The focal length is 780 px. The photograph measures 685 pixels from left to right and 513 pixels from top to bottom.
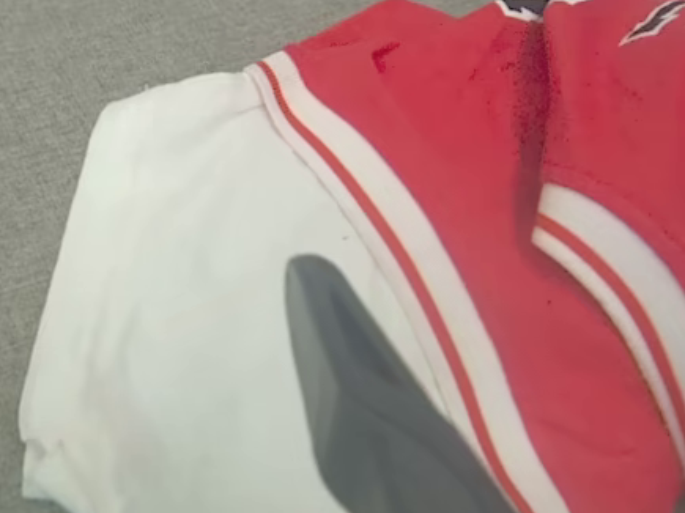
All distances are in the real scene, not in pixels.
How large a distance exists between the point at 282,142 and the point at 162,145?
0.122 ft

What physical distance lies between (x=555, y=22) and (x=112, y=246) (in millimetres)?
149

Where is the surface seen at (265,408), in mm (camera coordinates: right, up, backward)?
(-21, -40, -208)

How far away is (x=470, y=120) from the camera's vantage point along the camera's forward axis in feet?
0.81

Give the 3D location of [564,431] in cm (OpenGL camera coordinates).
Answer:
(5.6, -4.5, -21.8)

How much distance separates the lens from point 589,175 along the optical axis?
21.9 centimetres

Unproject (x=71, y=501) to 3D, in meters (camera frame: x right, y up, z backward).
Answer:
(-0.065, -0.060, -0.180)

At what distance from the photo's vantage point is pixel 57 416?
0.19 m

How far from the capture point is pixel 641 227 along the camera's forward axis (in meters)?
0.21

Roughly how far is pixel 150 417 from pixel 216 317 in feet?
0.12

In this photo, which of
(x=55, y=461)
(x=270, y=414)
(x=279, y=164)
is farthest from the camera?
(x=279, y=164)

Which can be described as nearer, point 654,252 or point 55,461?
point 55,461

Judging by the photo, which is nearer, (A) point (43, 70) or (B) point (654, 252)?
(B) point (654, 252)

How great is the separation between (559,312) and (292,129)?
0.09 metres

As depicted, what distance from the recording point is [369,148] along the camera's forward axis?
0.770ft

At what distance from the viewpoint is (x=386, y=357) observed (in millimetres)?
88

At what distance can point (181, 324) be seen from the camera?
0.698 ft

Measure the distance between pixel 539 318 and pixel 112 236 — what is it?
0.393ft

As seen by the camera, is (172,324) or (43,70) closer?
(172,324)

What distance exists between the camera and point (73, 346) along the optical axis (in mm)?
199

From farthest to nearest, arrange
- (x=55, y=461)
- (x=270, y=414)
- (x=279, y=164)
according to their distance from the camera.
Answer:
(x=279, y=164) → (x=270, y=414) → (x=55, y=461)

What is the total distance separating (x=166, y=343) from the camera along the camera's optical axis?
0.683ft

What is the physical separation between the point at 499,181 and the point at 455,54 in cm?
4.8
